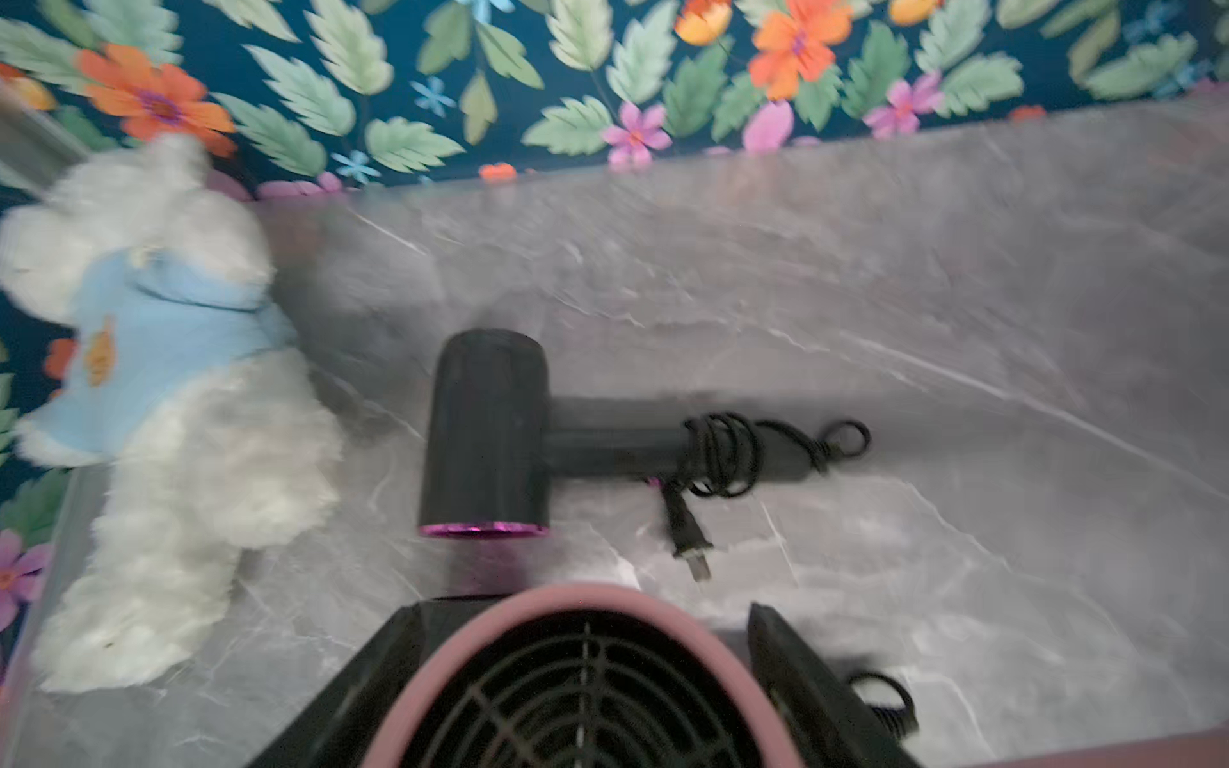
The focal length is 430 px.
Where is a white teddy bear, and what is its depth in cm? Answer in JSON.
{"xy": [134, 260], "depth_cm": 24.7}
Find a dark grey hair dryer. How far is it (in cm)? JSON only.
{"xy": [497, 452], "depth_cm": 23.4}
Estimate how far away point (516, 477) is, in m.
0.232
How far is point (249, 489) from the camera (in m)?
0.179
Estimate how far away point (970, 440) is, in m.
0.299
